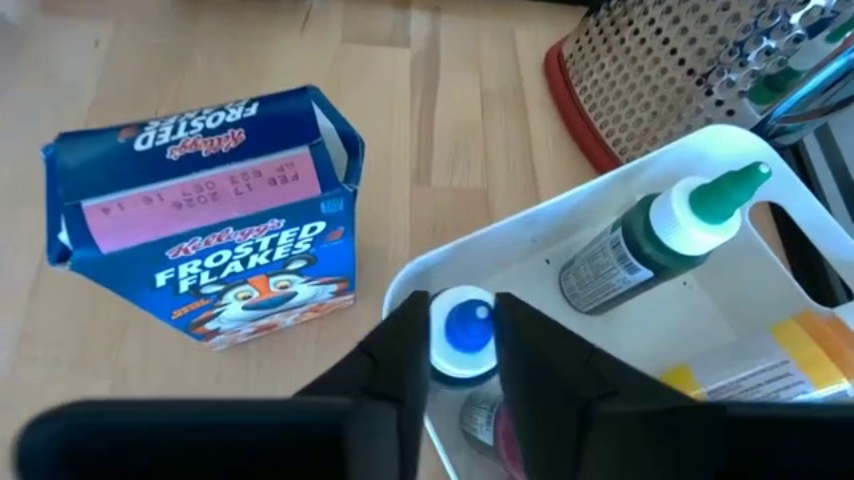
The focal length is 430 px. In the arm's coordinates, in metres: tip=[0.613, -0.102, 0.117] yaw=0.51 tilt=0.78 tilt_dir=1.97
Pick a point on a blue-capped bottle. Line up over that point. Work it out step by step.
Blue-capped bottle: pixel (466, 328)
Spot straight below the gripper: (457, 322)
Offset right in the image ≈ 0.003 m
Offset up in the image ≈ -0.001 m
Image right, in the arm's axes = (cos(yaw), sin(yaw)) = (cos(0.51), sin(0.51)) = (0.873, 0.488)
Image up, in the arm's axes = (-sin(yaw), cos(yaw)) = (-0.488, 0.873)
Move = offset right * image right + offset up * image up = 0.003 * (0.873, 0.488) + (-0.001) * (-0.488, 0.873) = (0.003, 0.001) m
Target = tip + move = (0.613, -0.102) + (0.003, 0.001) = (0.616, -0.101) m
Length of the move = sqrt(0.003^2 + 0.001^2) = 0.003 m
Already lined up (within 0.02 m)? 0.003 < 0.02, so yes
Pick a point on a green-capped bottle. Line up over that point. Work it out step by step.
Green-capped bottle: pixel (662, 240)
Spot straight below the gripper: (457, 322)
Offset right in the image ≈ 0.086 m
Offset up in the image ≈ 0.040 m
Image right, in the arm's axes = (cos(yaw), sin(yaw)) = (cos(0.51), sin(0.51)) = (0.873, 0.488)
Image up, in the arm's axes = (-sin(yaw), cos(yaw)) = (-0.488, 0.873)
Move = offset right * image right + offset up * image up = 0.086 * (0.873, 0.488) + 0.040 * (-0.488, 0.873) = (0.056, 0.077) m
Target = tip + move = (0.613, -0.102) + (0.056, 0.077) = (0.669, -0.025) m
Length of the move = sqrt(0.056^2 + 0.077^2) = 0.095 m
Already lined up (within 0.02 m)? 0.095 >= 0.02, so no
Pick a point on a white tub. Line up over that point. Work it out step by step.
White tub: pixel (641, 174)
Spot straight below the gripper: (457, 322)
Offset right in the image ≈ 0.093 m
Offset up in the image ≈ 0.078 m
Image right, in the arm's axes = (cos(yaw), sin(yaw)) = (cos(0.51), sin(0.51)) = (0.873, 0.488)
Image up, in the arm's axes = (-sin(yaw), cos(yaw)) = (-0.488, 0.873)
Move = offset right * image right + offset up * image up = 0.093 * (0.873, 0.488) + 0.078 * (-0.488, 0.873) = (0.043, 0.113) m
Target = tip + move = (0.613, -0.102) + (0.043, 0.113) = (0.656, 0.011) m
Length of the move = sqrt(0.043^2 + 0.113^2) = 0.121 m
Already lined up (within 0.02 m)? 0.121 >= 0.02, so no
